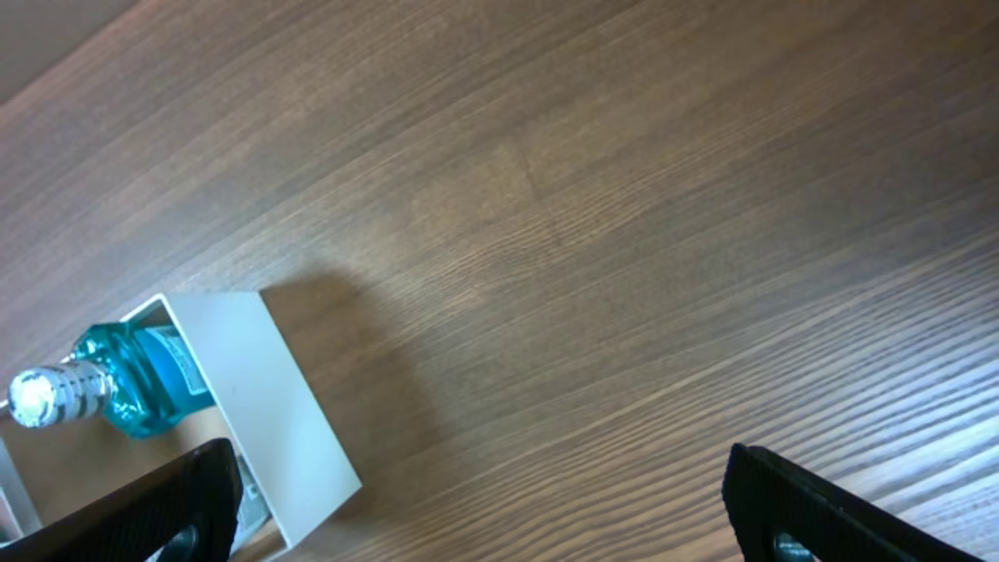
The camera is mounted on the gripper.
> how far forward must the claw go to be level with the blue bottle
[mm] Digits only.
178
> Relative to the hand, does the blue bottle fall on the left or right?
left
